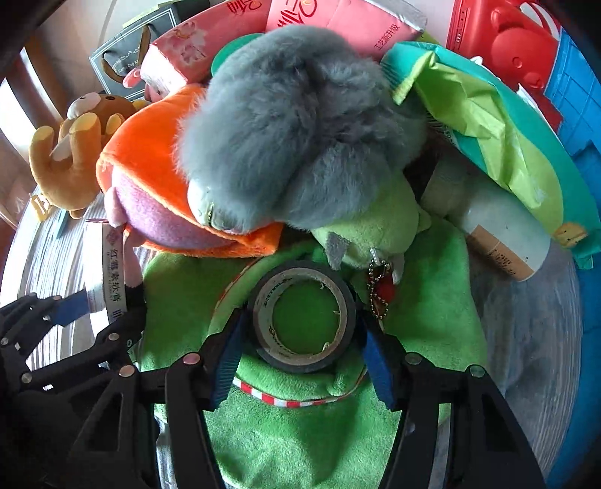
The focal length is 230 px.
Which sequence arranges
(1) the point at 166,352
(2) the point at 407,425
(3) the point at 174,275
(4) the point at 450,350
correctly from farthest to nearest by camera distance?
(3) the point at 174,275 > (1) the point at 166,352 > (4) the point at 450,350 > (2) the point at 407,425

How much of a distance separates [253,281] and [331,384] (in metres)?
0.07

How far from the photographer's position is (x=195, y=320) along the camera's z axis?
0.430ft

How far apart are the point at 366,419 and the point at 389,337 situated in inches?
2.22

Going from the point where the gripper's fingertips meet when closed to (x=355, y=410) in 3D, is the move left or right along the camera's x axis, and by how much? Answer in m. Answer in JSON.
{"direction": "right", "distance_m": 0.030}

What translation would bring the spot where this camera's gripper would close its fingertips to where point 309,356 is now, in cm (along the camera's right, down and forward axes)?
(0.4, 1.4, -2.2)

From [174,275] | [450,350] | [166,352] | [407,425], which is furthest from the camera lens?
[174,275]

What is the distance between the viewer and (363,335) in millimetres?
102

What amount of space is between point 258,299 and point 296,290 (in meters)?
0.02

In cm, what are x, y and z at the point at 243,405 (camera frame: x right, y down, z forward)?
(-3.2, 8.6, 10.9)

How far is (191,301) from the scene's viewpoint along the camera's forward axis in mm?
137

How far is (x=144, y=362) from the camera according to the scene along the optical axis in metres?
0.13

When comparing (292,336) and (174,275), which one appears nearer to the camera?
(292,336)

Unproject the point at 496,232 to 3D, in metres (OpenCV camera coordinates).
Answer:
(0.119, -0.014, 0.102)

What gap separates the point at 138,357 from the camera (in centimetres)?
12.7

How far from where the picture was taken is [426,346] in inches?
4.11

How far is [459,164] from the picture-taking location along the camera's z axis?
110 mm

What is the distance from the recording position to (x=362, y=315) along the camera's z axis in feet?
0.35

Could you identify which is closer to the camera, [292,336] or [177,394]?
[177,394]

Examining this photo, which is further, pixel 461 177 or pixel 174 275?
pixel 174 275

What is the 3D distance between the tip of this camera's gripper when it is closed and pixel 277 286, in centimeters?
2.5

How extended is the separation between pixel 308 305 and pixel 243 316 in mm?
36

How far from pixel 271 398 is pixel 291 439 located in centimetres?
2.8

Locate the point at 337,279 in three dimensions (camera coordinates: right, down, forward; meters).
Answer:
(0.018, 0.012, 0.112)

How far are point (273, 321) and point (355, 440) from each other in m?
0.09

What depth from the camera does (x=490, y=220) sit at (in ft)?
0.34

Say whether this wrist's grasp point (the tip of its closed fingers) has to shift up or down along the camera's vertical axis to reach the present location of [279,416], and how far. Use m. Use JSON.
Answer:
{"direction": "down", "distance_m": 0.052}
